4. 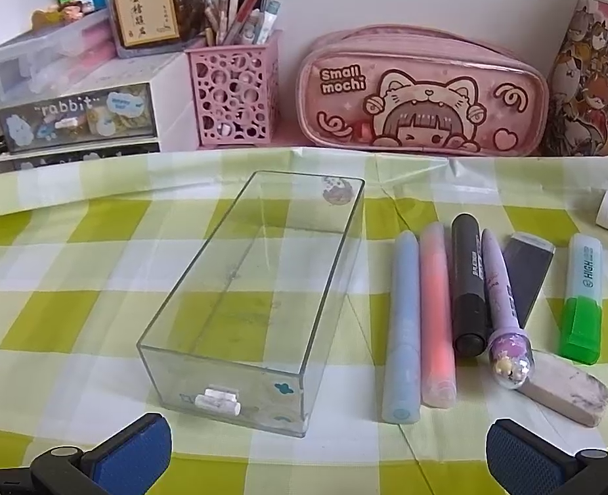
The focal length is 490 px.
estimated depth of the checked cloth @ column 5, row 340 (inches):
10.3
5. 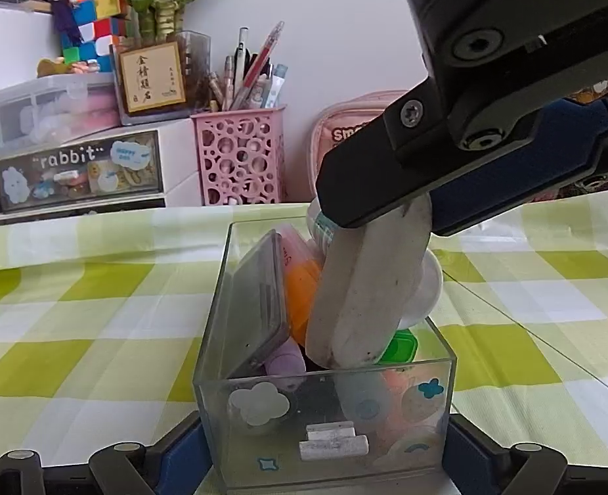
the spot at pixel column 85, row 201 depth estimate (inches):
13.6
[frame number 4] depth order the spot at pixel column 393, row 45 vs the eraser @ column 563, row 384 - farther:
spot at pixel column 393, row 45
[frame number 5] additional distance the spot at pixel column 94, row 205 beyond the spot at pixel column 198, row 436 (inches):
8.7
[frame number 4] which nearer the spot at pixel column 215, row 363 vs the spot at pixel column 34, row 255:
spot at pixel column 215, row 363
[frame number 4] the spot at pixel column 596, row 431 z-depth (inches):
7.6
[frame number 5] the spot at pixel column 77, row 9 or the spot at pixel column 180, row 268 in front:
spot at pixel column 180, row 268
